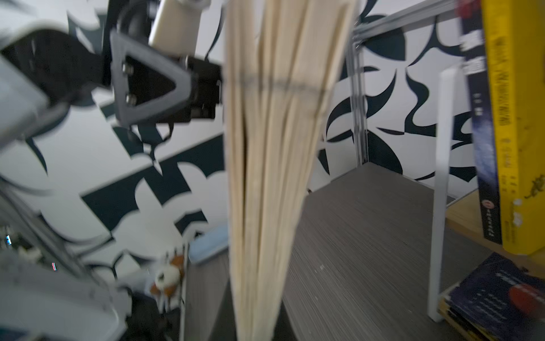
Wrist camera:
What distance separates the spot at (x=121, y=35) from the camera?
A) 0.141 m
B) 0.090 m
A
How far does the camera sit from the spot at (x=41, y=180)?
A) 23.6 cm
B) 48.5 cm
B
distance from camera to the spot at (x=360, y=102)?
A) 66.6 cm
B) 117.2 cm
A
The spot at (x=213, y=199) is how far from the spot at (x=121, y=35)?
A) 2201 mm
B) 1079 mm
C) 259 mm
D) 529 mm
D
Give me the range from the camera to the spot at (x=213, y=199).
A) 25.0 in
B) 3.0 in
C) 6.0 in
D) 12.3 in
A
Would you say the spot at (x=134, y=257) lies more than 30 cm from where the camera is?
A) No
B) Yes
B
